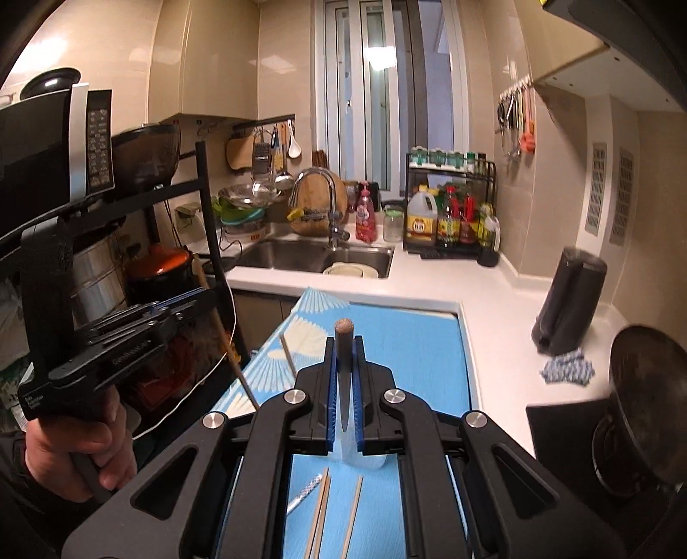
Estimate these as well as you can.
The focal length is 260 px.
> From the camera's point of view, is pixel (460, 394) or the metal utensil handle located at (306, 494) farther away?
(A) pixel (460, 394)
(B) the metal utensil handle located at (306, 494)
A
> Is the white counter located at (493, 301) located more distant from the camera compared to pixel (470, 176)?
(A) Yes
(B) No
B
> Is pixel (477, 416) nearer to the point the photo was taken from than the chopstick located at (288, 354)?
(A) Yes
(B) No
A
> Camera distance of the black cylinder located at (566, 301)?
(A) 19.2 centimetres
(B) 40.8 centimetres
B
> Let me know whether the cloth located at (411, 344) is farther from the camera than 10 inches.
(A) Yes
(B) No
A
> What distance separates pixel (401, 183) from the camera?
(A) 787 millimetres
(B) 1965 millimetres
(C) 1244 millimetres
C
